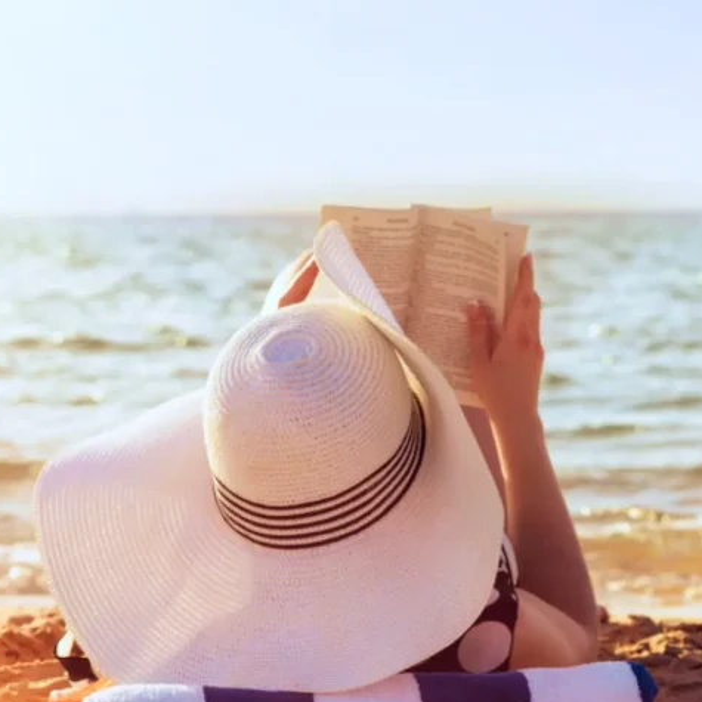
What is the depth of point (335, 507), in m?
2.609
